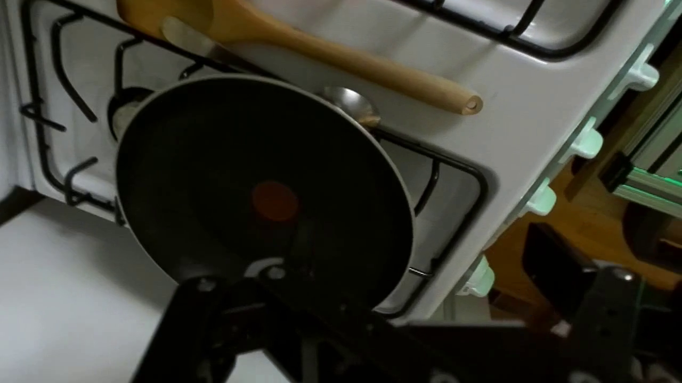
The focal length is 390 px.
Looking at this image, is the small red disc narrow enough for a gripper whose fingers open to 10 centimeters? yes
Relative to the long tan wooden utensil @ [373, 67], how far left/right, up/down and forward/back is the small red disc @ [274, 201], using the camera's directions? left 9.0 centimeters, down 10.7 centimeters and forward 6.7 centimeters
